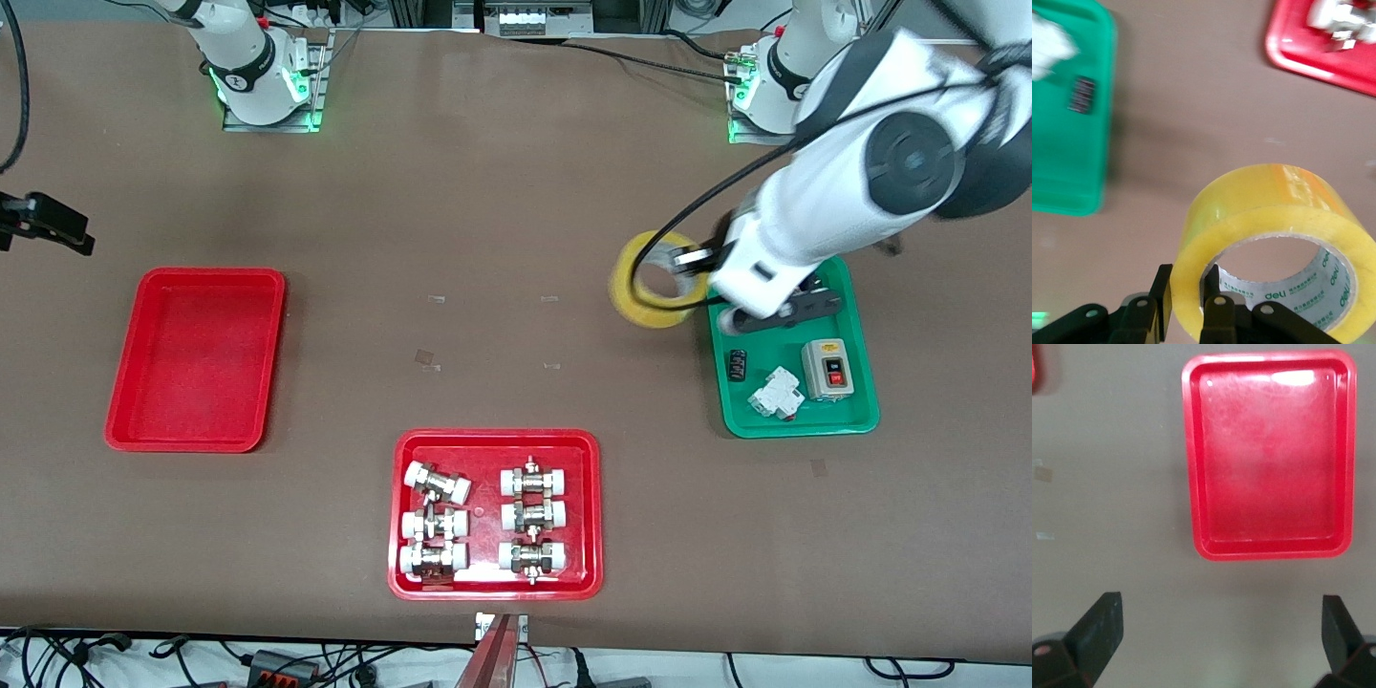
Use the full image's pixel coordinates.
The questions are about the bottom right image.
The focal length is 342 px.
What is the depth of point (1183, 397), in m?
0.519
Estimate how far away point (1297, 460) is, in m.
0.567
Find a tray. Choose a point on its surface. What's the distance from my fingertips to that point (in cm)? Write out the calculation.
Where the fingertips would meet: pixel (1225, 602), depth ≈ 16.4 cm
Tray: pixel (1192, 460), depth ≈ 53.9 cm
Ahead = object depth - fingertip depth = 53.9 - 16.4 = 37.5 cm
Right of the fingertips ≈ -7.7 cm
Down from the fingertips ≈ -8.8 cm
Straight-line distance = sqrt(ahead^2 + right^2 + down^2) = sqrt(37.5^2 + (-7.7)^2 + (-8.8)^2) = 39.3 cm
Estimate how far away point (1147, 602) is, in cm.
62.7
